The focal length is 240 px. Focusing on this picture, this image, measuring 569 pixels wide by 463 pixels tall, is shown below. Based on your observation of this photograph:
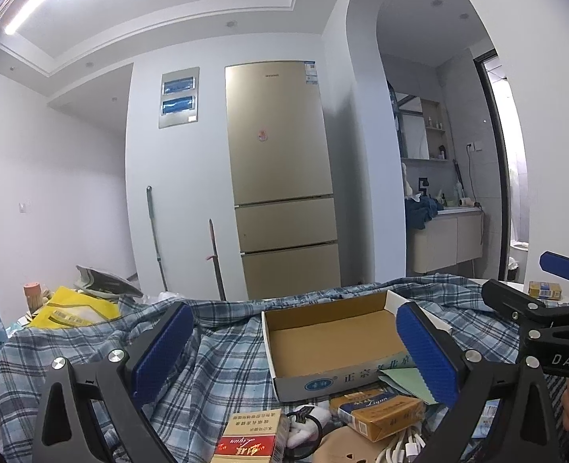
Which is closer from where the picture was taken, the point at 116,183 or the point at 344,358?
the point at 344,358

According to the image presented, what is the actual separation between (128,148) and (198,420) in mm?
2023

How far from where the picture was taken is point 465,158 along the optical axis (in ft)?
5.671

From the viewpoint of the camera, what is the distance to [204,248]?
173.1 centimetres

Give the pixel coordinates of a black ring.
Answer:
(308, 421)

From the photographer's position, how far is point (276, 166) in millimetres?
1237

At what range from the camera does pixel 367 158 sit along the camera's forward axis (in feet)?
4.448

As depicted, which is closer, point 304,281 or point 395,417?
point 395,417

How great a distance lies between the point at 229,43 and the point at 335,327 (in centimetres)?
219.8

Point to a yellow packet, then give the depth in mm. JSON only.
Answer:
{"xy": [379, 411], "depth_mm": 146}

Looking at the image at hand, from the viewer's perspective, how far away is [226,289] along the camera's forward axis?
175.8cm

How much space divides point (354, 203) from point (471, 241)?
1.019 metres

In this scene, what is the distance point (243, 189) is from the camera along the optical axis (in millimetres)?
1232

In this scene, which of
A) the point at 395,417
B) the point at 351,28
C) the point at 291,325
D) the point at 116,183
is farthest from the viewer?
the point at 116,183

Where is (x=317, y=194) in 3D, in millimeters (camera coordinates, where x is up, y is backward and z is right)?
(197, -1273, 174)

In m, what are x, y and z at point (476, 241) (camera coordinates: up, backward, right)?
(-0.078, -1.490, 1.512)

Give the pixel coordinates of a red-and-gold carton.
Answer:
(248, 451)

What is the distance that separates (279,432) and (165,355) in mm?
150

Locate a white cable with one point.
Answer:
(399, 451)

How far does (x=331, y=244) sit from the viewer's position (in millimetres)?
1306

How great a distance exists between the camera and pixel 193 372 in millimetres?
287
